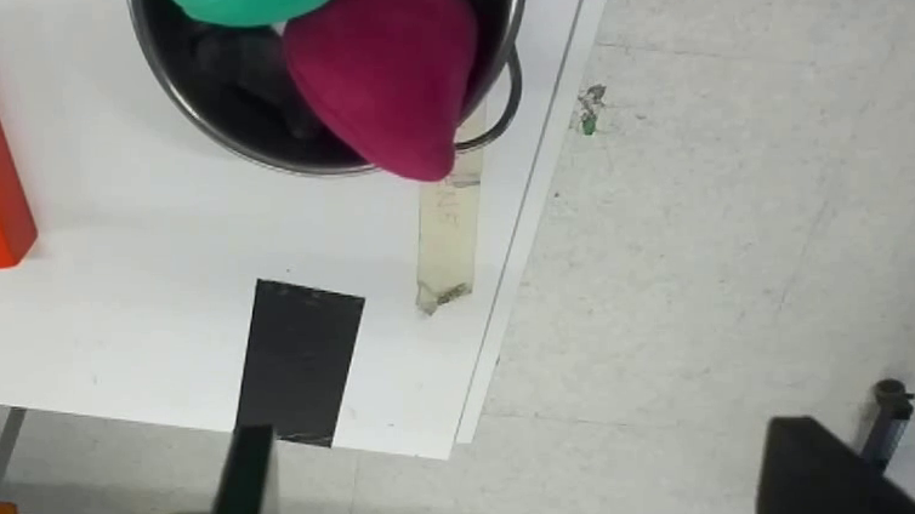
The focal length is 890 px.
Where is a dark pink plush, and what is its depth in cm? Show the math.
Pixel: (382, 47)
Opposite edges: (330, 128), (474, 14)
Size in the image = √((474 − 330)² + (128 − 14)²) = 184 px
Physical size ≈ 5.7 cm
Depth = focal length × physical size ÷ size in the image = 890 × 5.7 ÷ 184 = 27.6 cm
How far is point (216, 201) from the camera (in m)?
0.37
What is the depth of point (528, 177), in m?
0.36
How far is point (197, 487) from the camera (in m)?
1.50
